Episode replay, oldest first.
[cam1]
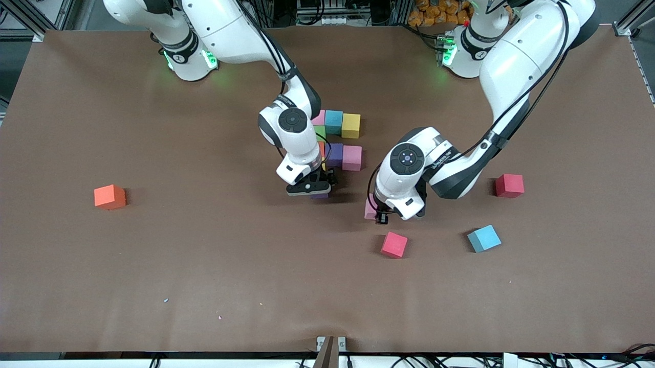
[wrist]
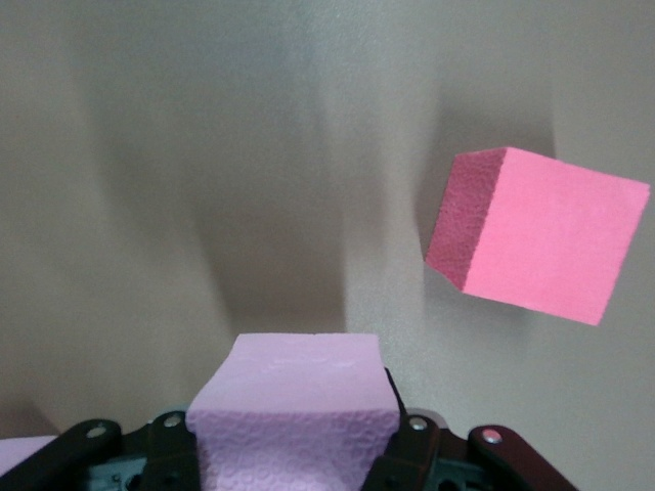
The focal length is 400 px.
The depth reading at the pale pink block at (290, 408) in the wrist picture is 0.109 metres.
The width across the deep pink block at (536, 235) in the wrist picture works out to 0.058 metres.
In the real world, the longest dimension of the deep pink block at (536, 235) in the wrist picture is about 0.081 metres.
